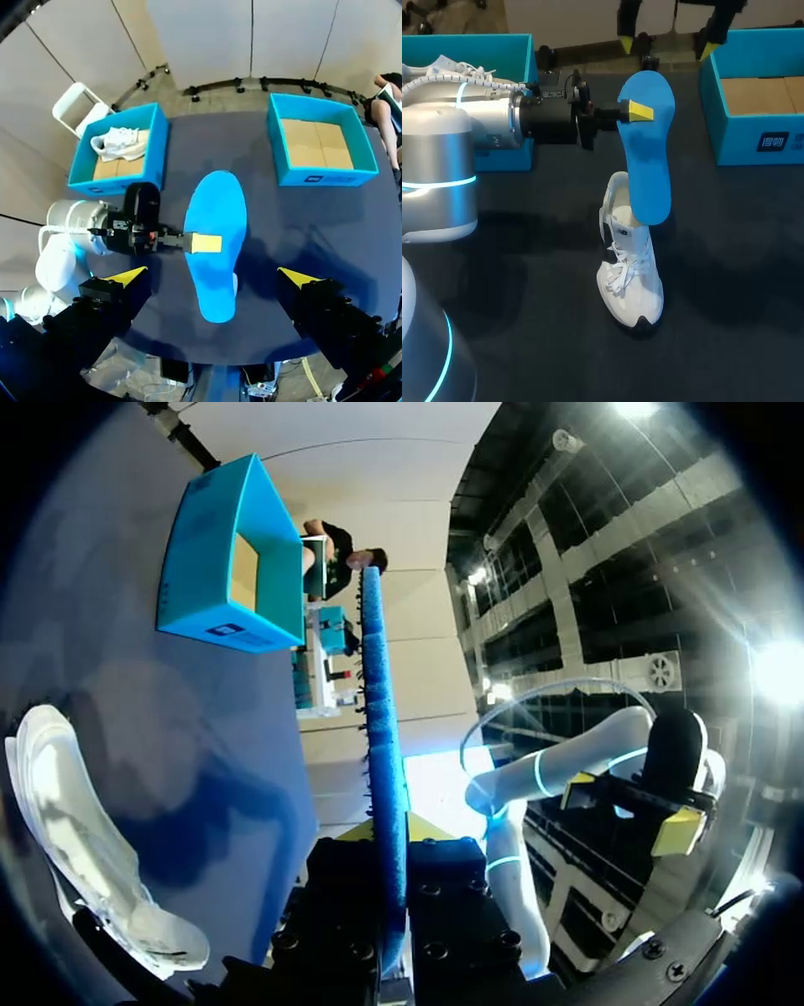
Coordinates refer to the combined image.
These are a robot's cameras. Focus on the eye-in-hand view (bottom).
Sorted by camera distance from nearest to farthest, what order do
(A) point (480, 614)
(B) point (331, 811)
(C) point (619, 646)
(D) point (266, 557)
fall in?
(D) point (266, 557) < (B) point (331, 811) < (C) point (619, 646) < (A) point (480, 614)

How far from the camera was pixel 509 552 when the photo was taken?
4461mm

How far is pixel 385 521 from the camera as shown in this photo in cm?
195.9

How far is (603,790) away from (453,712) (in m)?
2.128

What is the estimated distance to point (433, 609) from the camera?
2.486 metres

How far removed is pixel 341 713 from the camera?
2.222 m

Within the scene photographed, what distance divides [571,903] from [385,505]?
7.635 metres

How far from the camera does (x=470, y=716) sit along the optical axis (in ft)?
7.483

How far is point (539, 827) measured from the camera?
4.980m

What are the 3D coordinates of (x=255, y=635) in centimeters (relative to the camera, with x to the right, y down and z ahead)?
(-26.8, -13.9, 42.9)

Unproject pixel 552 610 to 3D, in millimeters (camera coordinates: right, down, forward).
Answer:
(2749, -1781, 3991)

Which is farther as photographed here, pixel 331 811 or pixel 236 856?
pixel 331 811

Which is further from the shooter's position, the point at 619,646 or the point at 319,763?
the point at 619,646

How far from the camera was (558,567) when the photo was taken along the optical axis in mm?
3476

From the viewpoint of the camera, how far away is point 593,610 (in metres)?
3.167

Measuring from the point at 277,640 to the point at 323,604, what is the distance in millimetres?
1371

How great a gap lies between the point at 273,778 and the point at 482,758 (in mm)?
1559
